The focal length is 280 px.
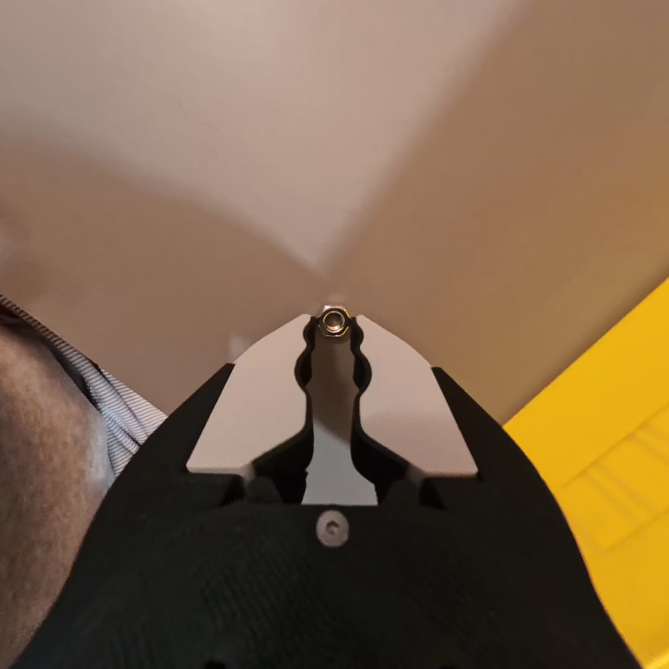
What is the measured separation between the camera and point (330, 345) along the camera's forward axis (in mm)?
159

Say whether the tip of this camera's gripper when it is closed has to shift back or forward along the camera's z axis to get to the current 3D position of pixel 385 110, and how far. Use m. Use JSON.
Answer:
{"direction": "back", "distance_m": 0.019}

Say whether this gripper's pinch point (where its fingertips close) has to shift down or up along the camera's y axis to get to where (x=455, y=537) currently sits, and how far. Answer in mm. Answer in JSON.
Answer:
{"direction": "down", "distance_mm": 43}

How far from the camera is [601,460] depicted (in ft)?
0.389

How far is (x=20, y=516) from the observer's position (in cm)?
18.7

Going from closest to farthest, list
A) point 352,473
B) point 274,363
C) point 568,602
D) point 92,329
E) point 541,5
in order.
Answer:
point 568,602, point 274,363, point 541,5, point 92,329, point 352,473

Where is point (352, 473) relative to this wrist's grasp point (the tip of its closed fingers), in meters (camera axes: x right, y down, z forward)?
(0.012, 0.099, 0.040)

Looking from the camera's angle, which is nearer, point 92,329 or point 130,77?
point 130,77

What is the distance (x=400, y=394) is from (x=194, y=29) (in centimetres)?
16.7

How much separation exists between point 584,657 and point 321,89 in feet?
0.586

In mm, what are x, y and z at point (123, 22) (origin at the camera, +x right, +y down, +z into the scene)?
(-86, -127, 115)

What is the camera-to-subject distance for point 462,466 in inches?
2.59

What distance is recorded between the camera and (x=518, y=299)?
15.4 centimetres

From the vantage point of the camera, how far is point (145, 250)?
14.1 centimetres

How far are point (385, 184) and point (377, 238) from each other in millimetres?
25

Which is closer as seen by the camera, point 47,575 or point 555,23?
point 555,23

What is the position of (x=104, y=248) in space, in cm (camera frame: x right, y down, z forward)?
(-11.5, -4.3, 14.0)

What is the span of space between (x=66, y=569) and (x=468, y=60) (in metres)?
0.396

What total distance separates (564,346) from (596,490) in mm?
80

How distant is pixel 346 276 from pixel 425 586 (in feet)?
0.413

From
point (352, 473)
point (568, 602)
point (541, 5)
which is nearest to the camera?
point (568, 602)

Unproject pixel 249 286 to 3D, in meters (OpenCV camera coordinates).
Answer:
(-0.045, -0.025, 0.148)

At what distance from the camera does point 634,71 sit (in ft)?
0.408

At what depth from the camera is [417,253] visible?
5.74 inches

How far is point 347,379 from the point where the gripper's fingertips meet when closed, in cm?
4.0

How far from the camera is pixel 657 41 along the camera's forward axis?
0.398 ft

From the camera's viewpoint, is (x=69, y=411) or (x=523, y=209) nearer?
(x=523, y=209)
